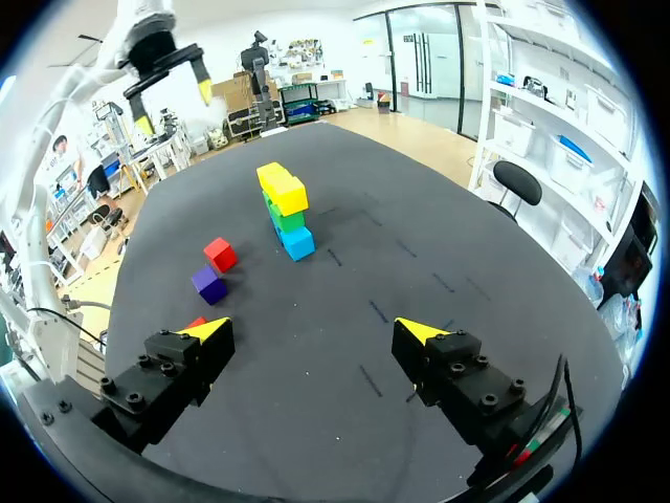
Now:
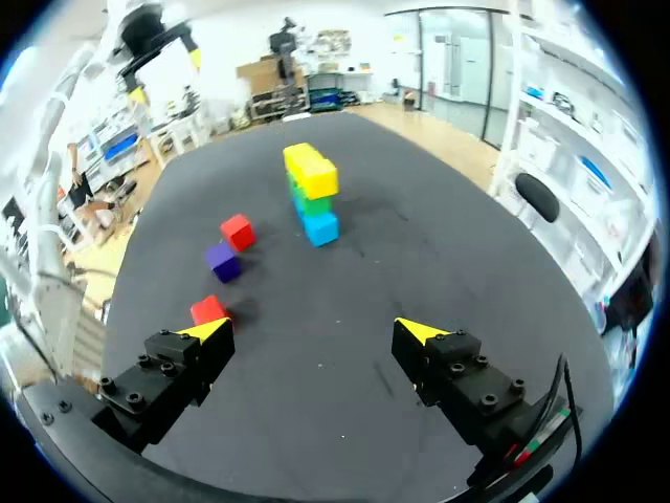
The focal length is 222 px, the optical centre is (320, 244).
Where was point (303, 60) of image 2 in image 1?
[276, 73]
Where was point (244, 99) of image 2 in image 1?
[221, 117]
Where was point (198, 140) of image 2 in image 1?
[179, 164]
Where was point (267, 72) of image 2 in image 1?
[241, 89]
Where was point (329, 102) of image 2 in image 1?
[304, 113]
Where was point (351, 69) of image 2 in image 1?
[324, 78]
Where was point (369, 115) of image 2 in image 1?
[343, 123]
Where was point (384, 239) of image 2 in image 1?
[361, 247]
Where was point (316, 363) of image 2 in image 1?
[304, 372]
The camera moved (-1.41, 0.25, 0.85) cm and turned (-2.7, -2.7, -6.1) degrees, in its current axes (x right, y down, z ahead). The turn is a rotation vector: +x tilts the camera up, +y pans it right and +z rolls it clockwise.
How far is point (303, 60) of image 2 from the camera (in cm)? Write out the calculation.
Match in image 1: (276, 73)
Lens distortion: too large to triangulate
Depth ≈ 306.1 cm
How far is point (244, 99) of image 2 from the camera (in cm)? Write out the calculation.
Match in image 1: (221, 117)
Lens distortion: too large to triangulate
Depth ≈ 305.7 cm
